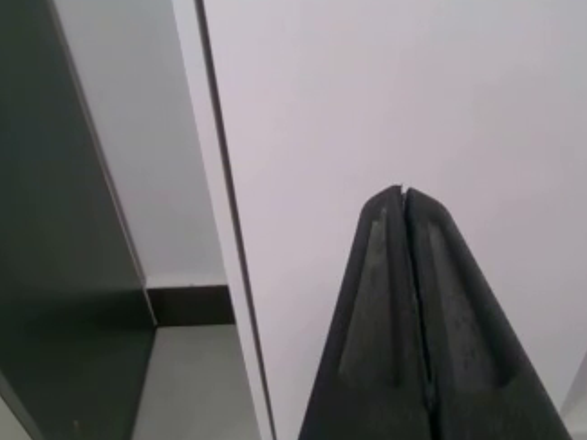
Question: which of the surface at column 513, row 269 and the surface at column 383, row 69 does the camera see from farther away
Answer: The surface at column 513, row 269 is deeper.

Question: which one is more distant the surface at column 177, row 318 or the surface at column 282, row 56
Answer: The surface at column 177, row 318, by depth.

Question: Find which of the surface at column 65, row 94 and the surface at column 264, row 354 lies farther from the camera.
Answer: Farther: the surface at column 65, row 94

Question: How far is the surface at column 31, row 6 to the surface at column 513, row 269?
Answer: Looks like 40.2 cm.

